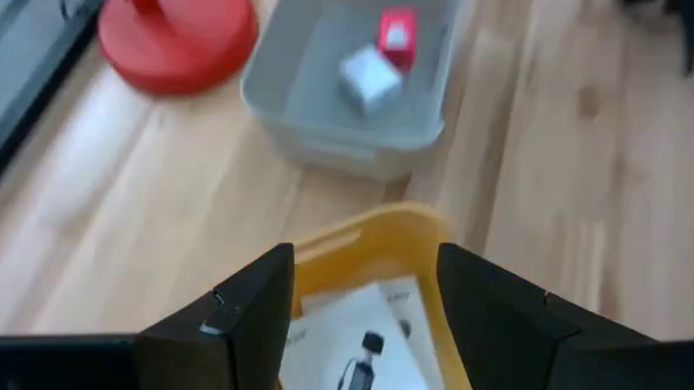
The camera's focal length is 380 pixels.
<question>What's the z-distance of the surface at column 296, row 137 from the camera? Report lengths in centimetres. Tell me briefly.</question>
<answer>Estimated at 26.8 cm.</answer>
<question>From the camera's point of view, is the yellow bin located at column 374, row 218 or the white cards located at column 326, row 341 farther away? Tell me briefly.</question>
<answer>Farther: the white cards</answer>
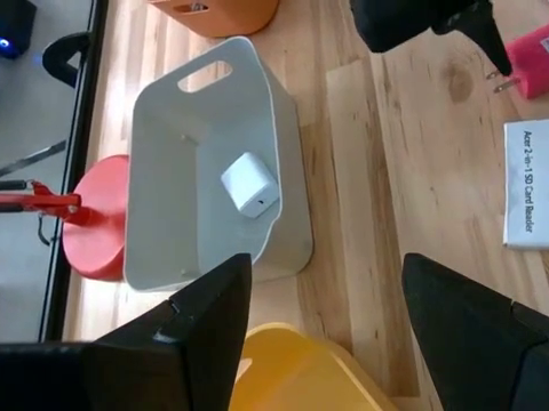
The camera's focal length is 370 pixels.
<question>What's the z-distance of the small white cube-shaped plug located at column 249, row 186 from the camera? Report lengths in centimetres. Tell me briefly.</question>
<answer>Estimated at 33.0 cm.</answer>
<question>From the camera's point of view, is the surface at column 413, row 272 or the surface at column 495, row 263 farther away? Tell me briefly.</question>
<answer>Farther: the surface at column 495, row 263</answer>
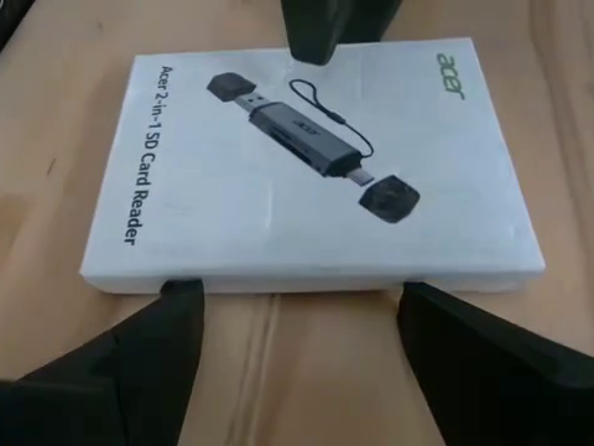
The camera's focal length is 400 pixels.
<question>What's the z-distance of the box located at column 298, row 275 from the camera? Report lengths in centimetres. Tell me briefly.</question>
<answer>Estimated at 10.1 cm.</answer>
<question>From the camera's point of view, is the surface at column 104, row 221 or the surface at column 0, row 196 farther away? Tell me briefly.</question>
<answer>Farther: the surface at column 0, row 196</answer>
